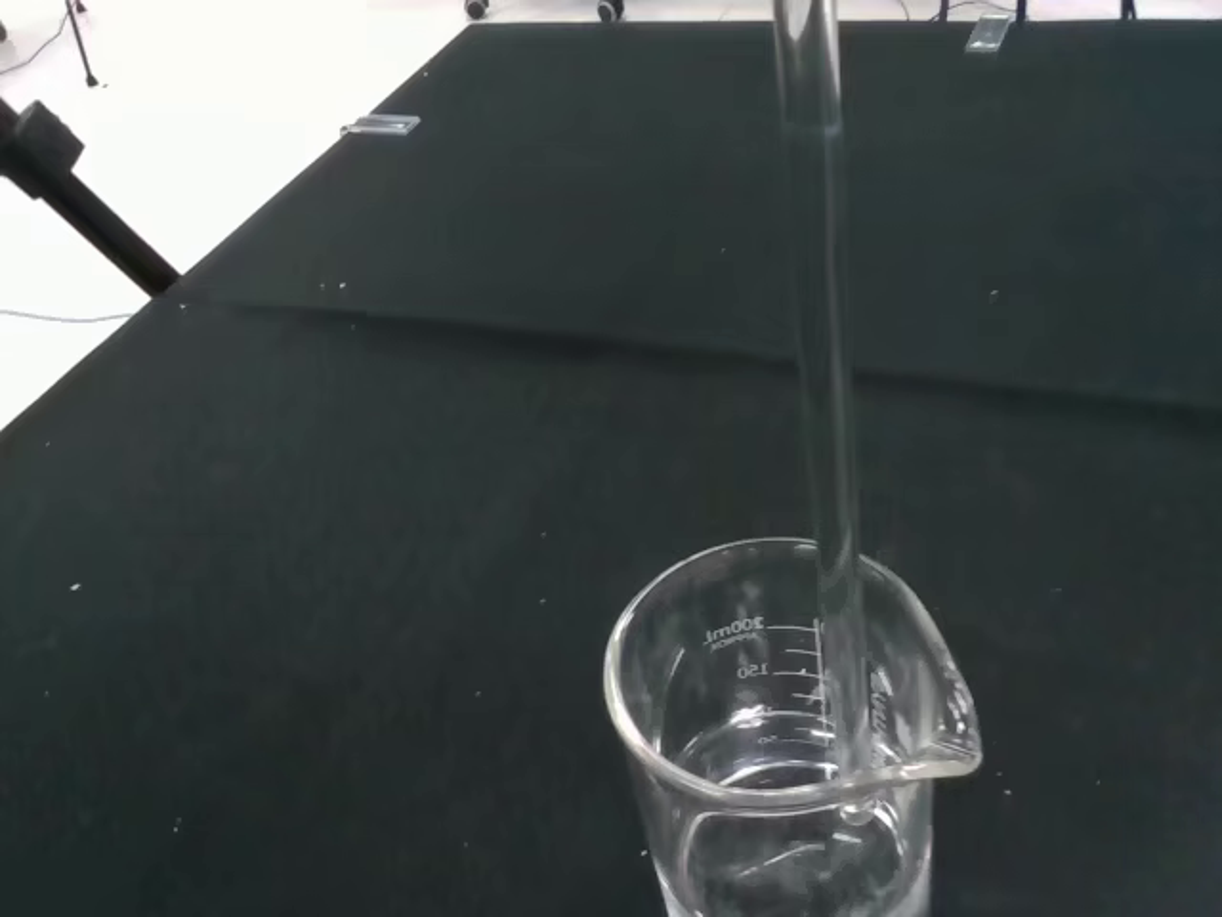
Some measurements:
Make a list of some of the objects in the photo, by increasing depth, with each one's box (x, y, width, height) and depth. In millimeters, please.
- clear glass beaker: [603, 539, 378, 378]; 280 mm
- black tripod: [0, 99, 179, 197]; 553 mm

